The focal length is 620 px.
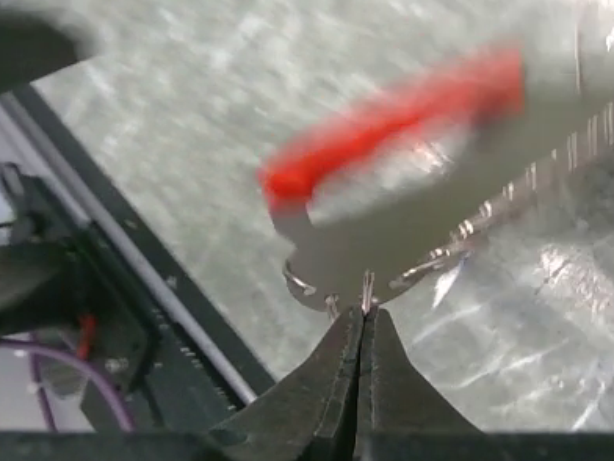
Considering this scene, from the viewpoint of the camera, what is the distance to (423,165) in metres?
0.28

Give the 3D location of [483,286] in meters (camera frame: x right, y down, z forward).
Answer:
(0.077, 0.024, 0.262)

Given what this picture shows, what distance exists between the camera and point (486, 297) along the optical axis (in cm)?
26.1

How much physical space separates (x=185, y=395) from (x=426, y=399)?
0.34m

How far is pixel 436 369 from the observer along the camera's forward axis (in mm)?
279

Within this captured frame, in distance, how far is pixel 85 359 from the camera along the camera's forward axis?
464 millimetres

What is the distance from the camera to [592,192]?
0.749 ft

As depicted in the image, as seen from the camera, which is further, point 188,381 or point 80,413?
point 80,413

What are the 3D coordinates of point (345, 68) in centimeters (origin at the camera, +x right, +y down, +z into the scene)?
(2.0, -8.1, 31.0)

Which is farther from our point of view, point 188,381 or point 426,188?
point 188,381

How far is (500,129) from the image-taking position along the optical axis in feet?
0.82

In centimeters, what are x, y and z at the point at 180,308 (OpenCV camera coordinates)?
(-8.1, 5.1, 41.6)

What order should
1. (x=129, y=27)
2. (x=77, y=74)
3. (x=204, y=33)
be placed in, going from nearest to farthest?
(x=204, y=33)
(x=129, y=27)
(x=77, y=74)

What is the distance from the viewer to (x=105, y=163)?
18.27 inches

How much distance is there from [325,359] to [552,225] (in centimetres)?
16.5

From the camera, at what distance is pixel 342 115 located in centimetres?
31.3

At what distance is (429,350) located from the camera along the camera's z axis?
282 mm

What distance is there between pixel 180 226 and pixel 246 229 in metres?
0.06

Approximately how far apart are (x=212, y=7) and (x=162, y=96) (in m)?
0.07

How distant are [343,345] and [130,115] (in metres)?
0.36

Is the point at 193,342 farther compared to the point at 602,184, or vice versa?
the point at 193,342

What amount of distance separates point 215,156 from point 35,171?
0.23 meters

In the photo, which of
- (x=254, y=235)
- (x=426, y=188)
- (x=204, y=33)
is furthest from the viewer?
(x=204, y=33)
